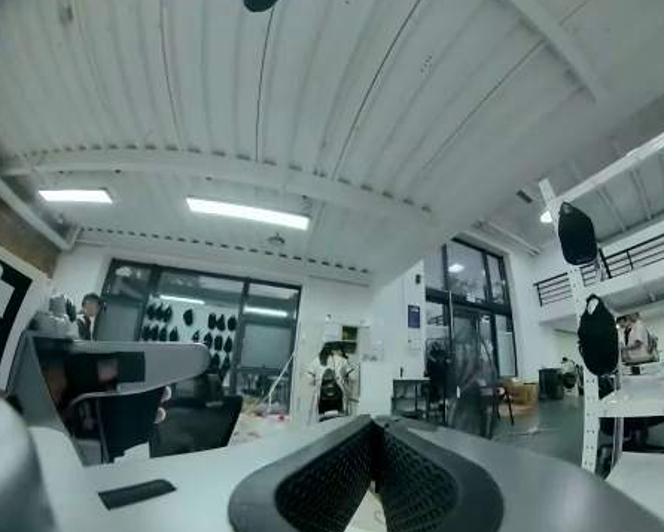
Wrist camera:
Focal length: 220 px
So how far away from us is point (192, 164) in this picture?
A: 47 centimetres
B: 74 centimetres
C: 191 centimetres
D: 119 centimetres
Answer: C: 191 centimetres
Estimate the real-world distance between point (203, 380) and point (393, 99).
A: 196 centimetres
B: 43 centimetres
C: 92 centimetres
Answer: A: 196 centimetres
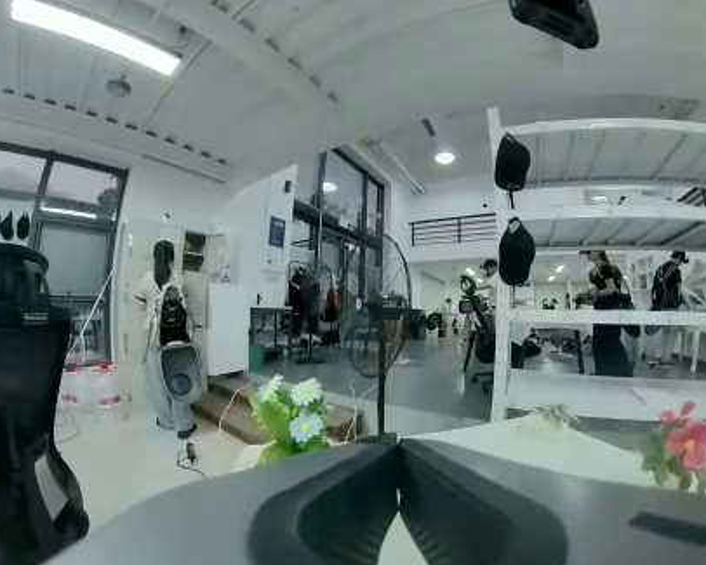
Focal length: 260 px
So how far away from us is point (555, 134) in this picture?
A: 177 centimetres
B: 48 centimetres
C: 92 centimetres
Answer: C: 92 centimetres
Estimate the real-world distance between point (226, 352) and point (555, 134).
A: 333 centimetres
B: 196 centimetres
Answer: A: 333 centimetres
